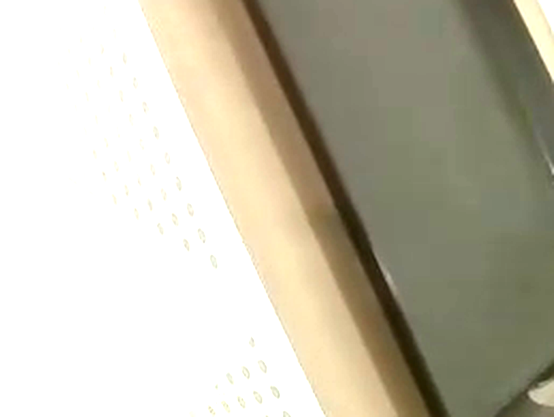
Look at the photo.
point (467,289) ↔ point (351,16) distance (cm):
20
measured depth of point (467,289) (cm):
50
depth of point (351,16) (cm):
53
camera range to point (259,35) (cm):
47
